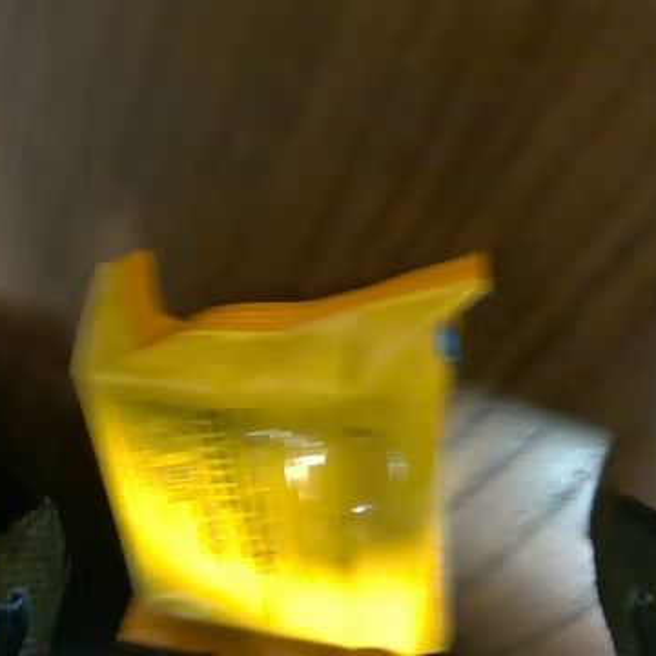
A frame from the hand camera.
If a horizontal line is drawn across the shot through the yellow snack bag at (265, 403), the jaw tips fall below it.
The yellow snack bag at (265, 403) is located 31 millimeters from the end effector's fingertips.
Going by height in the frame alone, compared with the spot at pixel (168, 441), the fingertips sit lower.
